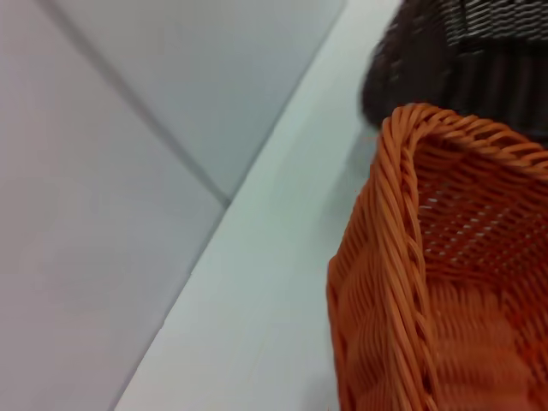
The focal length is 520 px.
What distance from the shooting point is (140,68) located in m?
0.417

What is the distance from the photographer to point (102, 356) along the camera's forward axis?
1.509ft

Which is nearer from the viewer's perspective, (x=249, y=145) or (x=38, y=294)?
(x=38, y=294)

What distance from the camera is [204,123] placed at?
48.9 cm

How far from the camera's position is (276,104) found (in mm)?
573

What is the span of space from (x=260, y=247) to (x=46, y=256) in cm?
19.4

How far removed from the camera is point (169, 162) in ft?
1.524

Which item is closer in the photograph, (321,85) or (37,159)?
(37,159)

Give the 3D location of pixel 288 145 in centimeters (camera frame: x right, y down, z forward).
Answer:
(2.2, -6.6, 55.0)

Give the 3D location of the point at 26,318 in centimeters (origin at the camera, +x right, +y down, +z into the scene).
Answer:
(-17.8, 8.2, 38.7)

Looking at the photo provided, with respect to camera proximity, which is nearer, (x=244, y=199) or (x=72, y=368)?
(x=72, y=368)

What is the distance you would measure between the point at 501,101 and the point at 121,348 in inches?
15.79

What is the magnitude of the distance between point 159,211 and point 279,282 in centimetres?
12.6

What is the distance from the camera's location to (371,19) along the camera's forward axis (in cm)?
58.7

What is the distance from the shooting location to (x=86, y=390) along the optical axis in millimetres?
456

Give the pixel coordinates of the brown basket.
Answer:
(479,60)

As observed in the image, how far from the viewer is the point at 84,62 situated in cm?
37.3

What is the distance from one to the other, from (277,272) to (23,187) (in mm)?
224
